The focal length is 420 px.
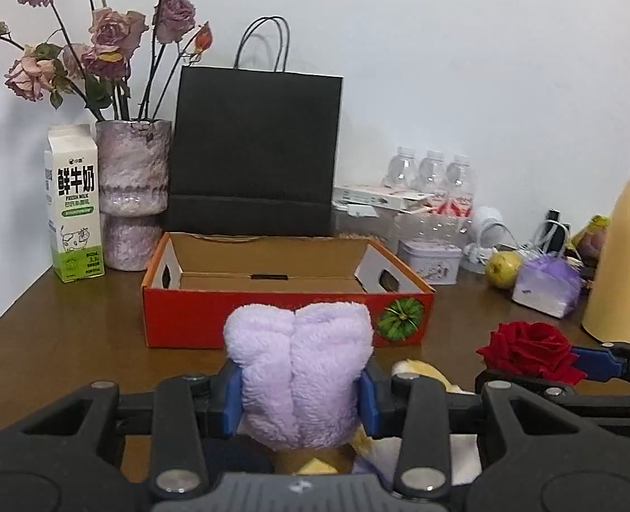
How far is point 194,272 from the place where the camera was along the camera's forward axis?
63.1cm

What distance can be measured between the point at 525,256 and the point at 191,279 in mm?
636

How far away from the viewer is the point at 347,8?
0.670m

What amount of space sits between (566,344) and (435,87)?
682mm

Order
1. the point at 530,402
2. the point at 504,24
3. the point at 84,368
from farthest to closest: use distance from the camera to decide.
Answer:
1. the point at 504,24
2. the point at 84,368
3. the point at 530,402

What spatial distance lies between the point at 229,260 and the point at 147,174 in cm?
18.3

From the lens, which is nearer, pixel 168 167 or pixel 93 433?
pixel 93 433

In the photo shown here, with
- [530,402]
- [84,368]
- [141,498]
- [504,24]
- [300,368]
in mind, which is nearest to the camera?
[141,498]

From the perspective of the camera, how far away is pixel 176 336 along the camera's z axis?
0.421 m

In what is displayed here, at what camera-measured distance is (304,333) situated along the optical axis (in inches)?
5.17

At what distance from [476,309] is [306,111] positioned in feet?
1.314

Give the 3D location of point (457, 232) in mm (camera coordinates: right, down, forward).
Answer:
(280, -46, 790)

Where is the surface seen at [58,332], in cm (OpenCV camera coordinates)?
(-30.1, 9.1, 41.9)

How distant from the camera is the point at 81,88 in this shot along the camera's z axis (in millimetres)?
530

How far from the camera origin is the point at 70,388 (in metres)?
0.331

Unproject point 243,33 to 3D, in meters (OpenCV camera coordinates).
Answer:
(-0.122, -0.389, 0.652)

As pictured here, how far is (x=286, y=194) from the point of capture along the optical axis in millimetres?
639

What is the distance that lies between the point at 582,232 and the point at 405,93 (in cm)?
53.1

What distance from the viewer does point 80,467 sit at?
0.055 m

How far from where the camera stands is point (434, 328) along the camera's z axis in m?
0.543

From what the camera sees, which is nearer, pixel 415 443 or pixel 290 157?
pixel 415 443

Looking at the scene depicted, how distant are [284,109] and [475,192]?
1.481ft

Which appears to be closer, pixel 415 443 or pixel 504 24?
pixel 415 443
